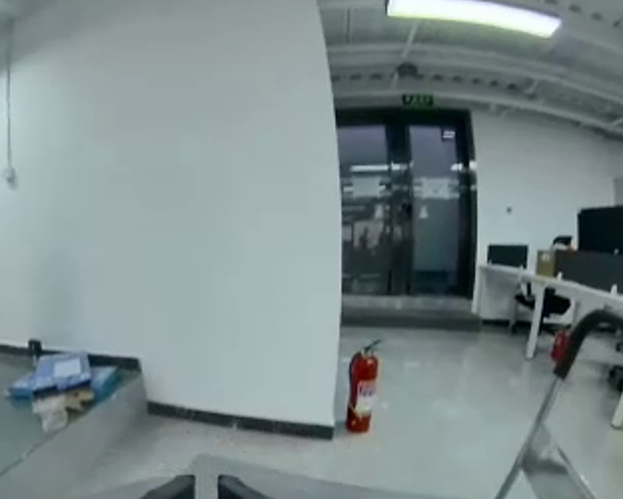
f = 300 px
Q1. Pixel (x=454, y=312) — depth? Round it.
A1. 3.7 m.

Q2. Would you say pixel (x=350, y=226) is behind pixel (x=62, y=300), depth-wise, from the camera's view? Write 1 for yes and 0 for no.
A2. 1

Q3. Taking 0.6 m as the threshold, is pixel (x=180, y=456) beyond it from the camera? Write 1 for yes and 0 for no.
A3. 1

Q4. How far into the scene is pixel (x=258, y=372), counting from the camera? Round it.
A4. 1.3 m.

Q5. Is pixel (x=390, y=464) nearer than 3 m to the camera or not? Write 1 for yes and 0 for no.
A5. 1

